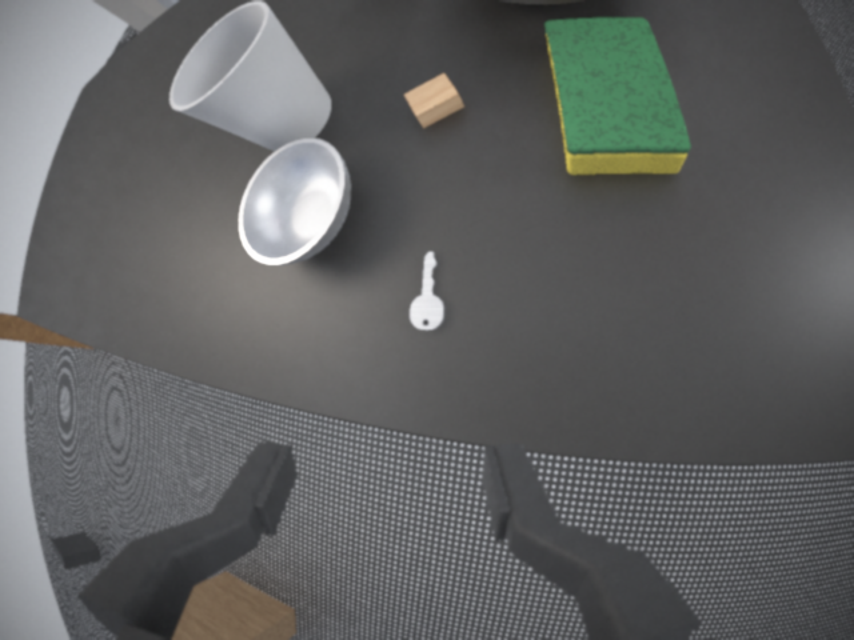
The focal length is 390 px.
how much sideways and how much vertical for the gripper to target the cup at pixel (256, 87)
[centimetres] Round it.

Left: 9 cm, up: 14 cm

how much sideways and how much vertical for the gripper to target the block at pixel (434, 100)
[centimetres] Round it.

Right: 2 cm, up: 13 cm

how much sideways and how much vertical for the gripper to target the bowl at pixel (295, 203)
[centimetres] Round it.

Left: 8 cm, up: 7 cm

